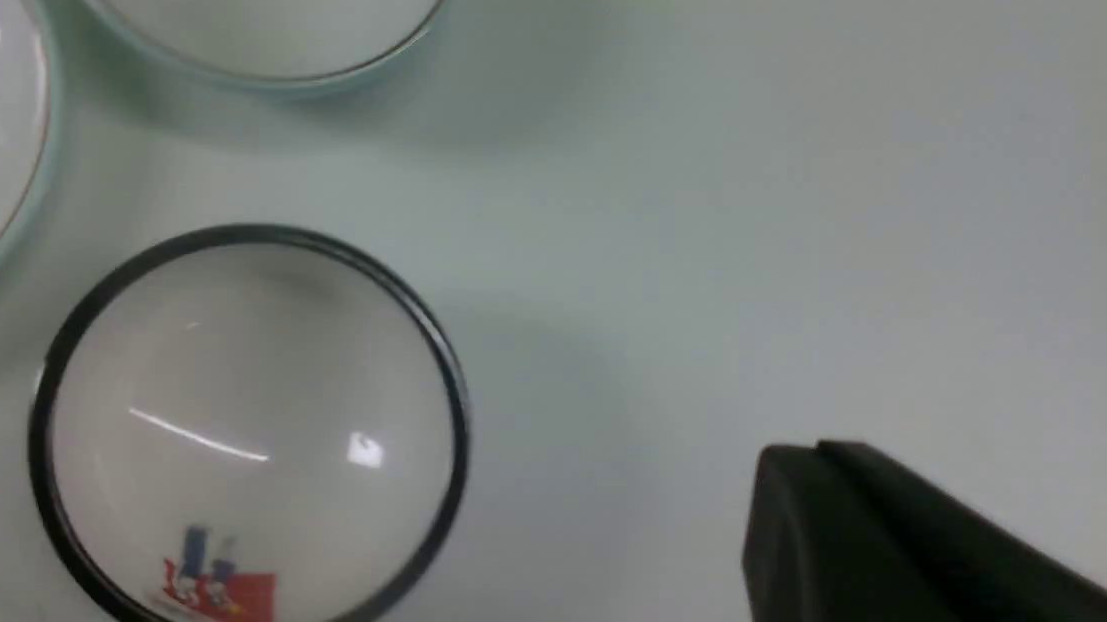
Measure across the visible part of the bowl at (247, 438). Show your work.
Physical span ~ 11.3 cm
Edges: (30, 423), (467, 423)
Span in the image = 467 - 30 = 437 px
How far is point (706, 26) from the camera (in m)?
0.363
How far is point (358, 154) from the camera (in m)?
0.323
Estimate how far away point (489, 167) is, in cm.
33.1
